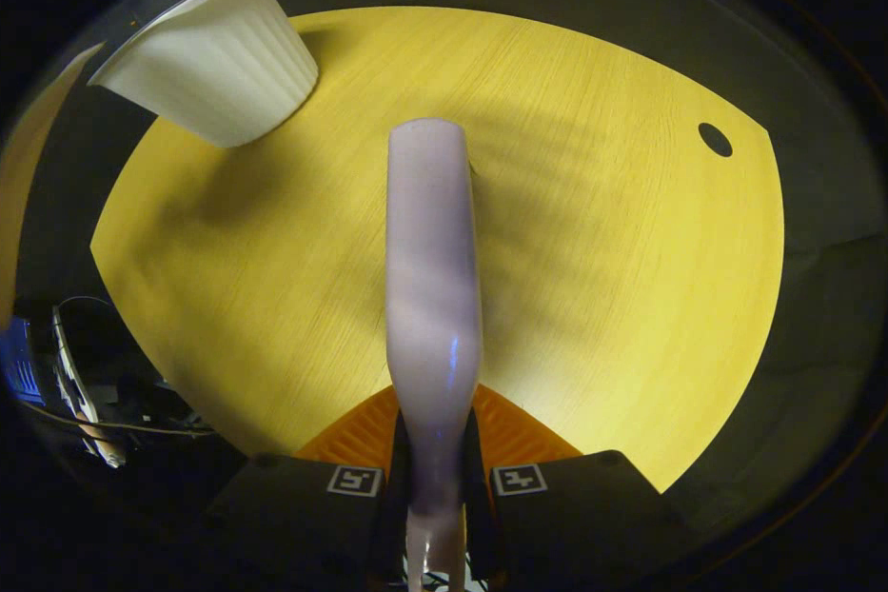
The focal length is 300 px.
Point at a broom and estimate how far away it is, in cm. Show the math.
Position in the image: (432, 281)
Edges: (387, 361), (480, 361)
Size in the image = 480 - 387 = 93 px
Actual size ≈ 3.2 cm
Distance = focal length * actual size / size in the image = 300 * 3.2 / 93 = 10.3 cm
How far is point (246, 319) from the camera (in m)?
0.20
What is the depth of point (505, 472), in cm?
6.6
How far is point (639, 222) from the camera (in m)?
0.17
